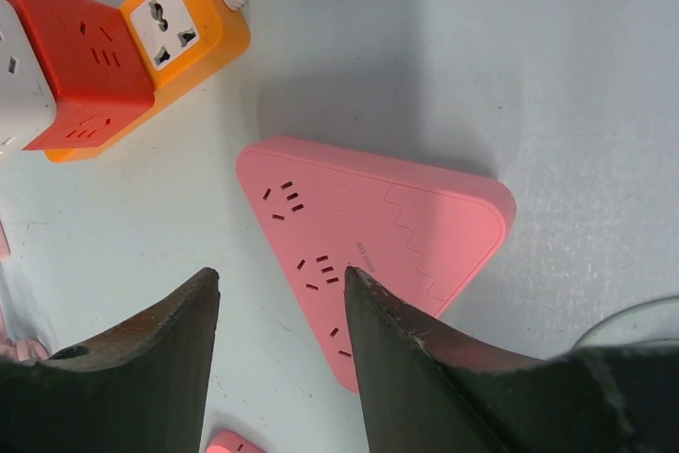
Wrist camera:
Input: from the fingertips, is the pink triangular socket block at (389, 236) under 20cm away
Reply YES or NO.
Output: YES
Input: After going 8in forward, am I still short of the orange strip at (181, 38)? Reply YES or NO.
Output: NO
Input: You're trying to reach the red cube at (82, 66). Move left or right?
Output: left
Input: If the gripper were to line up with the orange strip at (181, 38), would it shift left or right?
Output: left
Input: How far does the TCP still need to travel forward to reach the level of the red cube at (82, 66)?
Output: 0.093m
